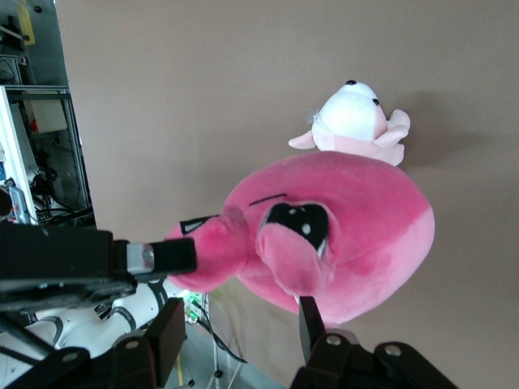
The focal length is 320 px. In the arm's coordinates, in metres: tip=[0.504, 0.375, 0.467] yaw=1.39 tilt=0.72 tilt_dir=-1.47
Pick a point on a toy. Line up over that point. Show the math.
Toy: pixel (357, 235)
Going straight down, the gripper lands at: (281, 280)
Offset right in the image ~ 0.023 m
Offset up in the image ~ 0.015 m
Image right, in the arm's axes = (cos(yaw), sin(yaw)) = (cos(1.39), sin(1.39)) = (0.180, 0.984)
Image up, in the arm's axes = (-sin(yaw), cos(yaw)) = (-0.984, 0.180)
Move = offset right * image right + offset up * image up = 0.023 * (0.180, 0.984) + 0.015 * (-0.984, 0.180) = (-0.011, 0.025) m
Target = tip + move = (0.504, 0.375) + (-0.011, 0.025) = (0.493, 0.400) m
Distance to move = sqrt((-0.011)**2 + 0.025**2) = 0.027 m
Lined up before moving (within 0.02 m)? 0.027 >= 0.02, so no
